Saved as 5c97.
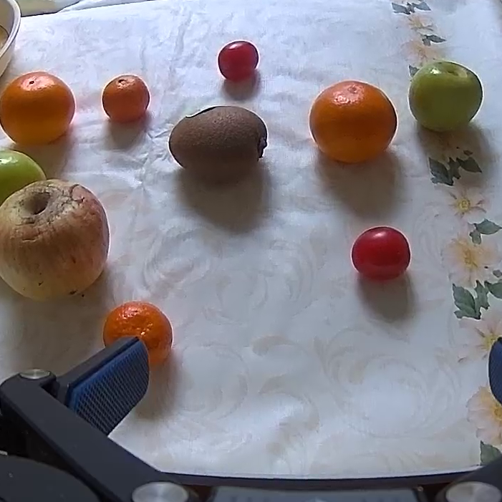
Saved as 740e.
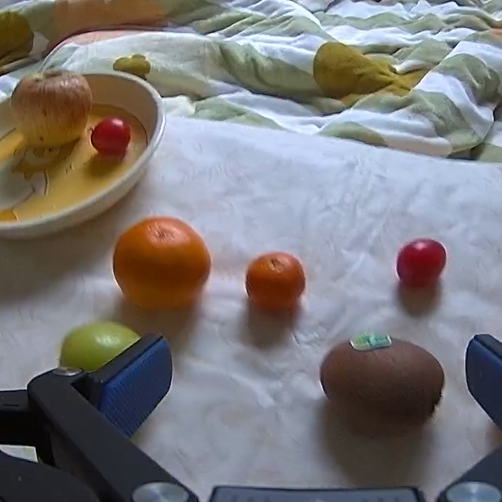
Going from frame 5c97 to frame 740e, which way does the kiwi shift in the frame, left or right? right
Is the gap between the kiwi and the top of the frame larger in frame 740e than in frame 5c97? yes
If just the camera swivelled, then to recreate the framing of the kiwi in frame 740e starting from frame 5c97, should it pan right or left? left
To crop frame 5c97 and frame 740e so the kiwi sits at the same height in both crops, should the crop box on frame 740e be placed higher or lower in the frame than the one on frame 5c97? lower
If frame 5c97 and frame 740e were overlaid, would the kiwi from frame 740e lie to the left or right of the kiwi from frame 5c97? right
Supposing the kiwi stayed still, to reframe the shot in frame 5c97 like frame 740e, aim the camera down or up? up
